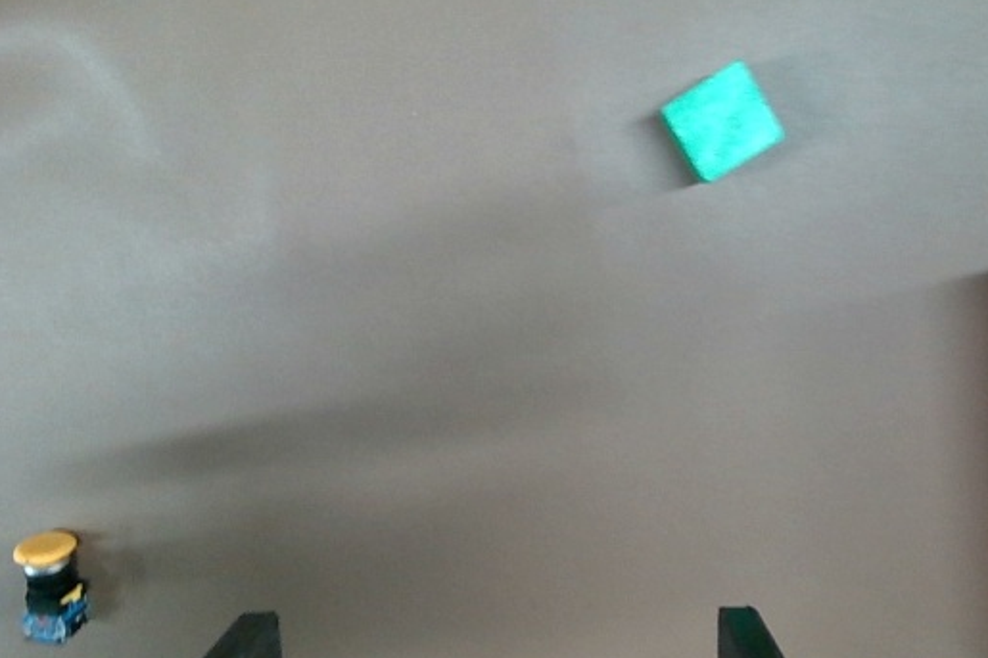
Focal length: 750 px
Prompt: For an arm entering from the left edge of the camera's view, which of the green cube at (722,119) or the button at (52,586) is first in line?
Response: the button

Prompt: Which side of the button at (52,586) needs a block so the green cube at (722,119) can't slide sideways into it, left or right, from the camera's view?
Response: right

